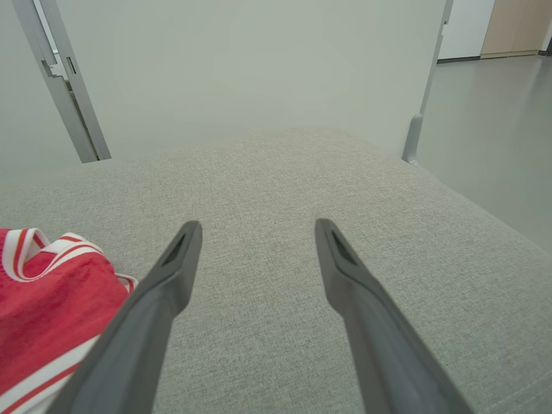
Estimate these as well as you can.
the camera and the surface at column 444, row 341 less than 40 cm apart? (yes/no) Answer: Yes
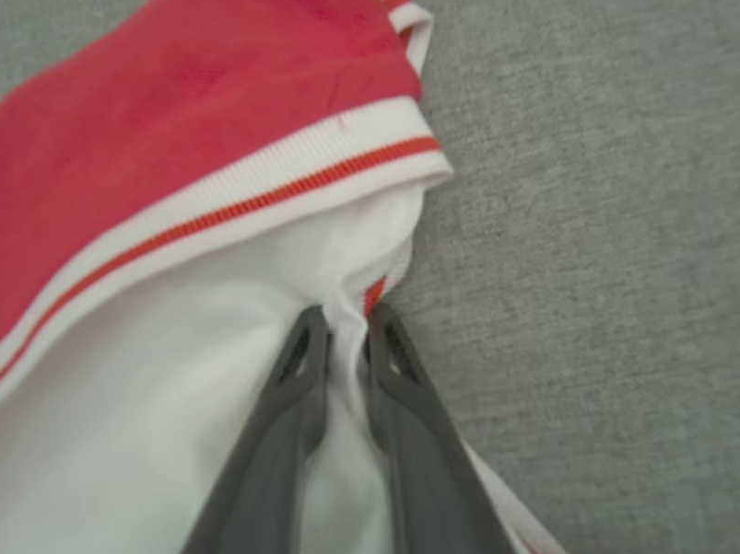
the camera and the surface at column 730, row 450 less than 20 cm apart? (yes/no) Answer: Yes
